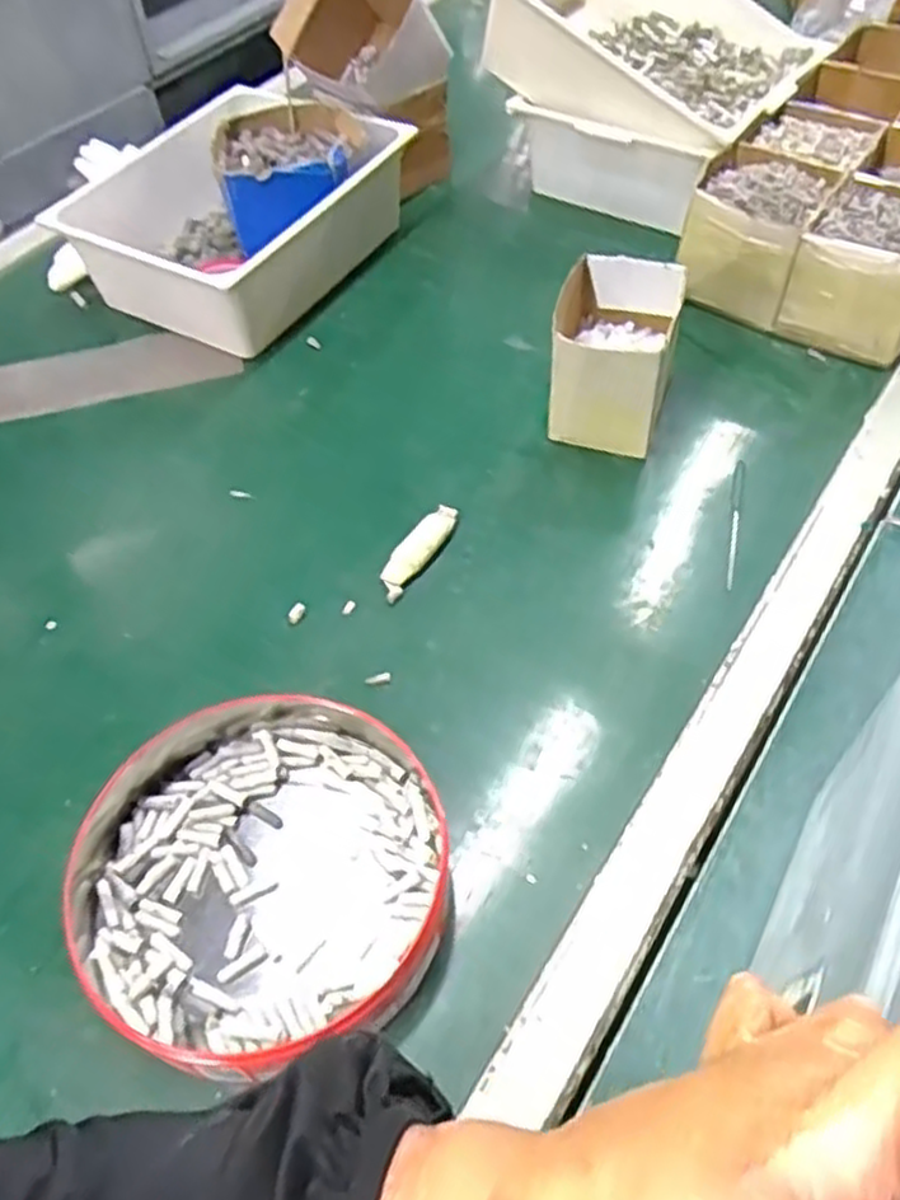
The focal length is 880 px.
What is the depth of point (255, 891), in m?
0.601
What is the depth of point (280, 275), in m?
1.002
